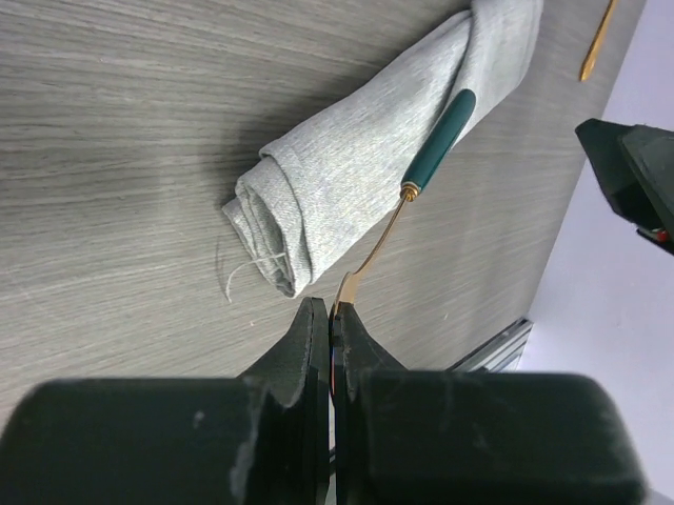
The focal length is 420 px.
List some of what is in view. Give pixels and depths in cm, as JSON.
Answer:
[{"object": "teal-handled utensil", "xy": [440, 142], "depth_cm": 19.9}, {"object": "narrow grey case", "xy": [348, 168], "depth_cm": 22.8}]

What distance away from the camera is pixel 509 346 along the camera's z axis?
2.453 ft

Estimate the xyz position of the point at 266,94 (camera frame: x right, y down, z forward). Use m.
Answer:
(-0.035, -0.079, 0.202)

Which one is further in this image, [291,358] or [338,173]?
[338,173]

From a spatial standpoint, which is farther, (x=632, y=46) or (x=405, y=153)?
(x=632, y=46)

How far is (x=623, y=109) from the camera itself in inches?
25.45

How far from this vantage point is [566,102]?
502 millimetres

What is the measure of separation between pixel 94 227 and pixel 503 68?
29.2 cm

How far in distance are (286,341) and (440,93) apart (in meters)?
0.22

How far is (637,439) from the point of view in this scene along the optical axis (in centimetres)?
72.0

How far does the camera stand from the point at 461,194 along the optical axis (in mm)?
392

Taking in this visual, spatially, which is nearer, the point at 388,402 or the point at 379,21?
the point at 388,402

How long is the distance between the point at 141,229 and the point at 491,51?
251mm

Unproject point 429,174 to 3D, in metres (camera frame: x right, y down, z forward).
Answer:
(0.042, -0.038, 0.192)

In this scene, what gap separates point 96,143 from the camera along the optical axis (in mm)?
156

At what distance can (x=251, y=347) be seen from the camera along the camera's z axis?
0.26 metres

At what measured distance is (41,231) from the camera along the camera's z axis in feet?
0.51

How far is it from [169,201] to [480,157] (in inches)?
11.94
